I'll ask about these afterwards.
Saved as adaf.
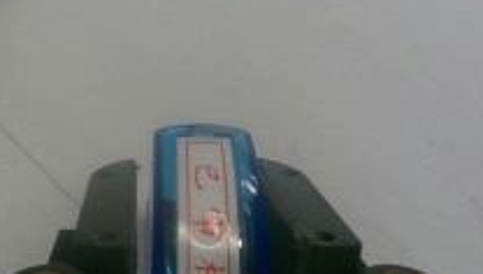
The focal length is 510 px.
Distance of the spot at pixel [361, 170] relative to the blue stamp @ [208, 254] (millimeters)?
90
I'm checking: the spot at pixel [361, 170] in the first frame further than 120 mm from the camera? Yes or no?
yes
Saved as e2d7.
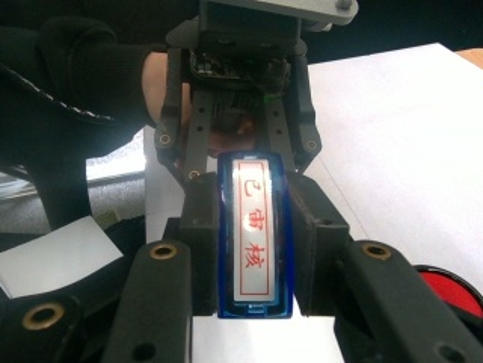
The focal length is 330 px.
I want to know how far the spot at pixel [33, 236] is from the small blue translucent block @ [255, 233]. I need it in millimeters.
359
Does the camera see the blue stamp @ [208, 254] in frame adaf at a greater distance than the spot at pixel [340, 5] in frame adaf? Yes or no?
no
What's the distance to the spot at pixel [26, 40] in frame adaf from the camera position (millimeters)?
167
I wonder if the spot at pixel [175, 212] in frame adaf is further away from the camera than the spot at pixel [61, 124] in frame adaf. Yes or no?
no
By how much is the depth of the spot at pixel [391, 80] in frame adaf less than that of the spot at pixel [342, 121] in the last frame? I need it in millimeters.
241
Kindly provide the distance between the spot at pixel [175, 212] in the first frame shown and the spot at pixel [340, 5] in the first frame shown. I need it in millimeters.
133
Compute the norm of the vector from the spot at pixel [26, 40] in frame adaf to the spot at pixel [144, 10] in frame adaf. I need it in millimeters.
43
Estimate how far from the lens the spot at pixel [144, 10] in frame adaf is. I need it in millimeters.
181
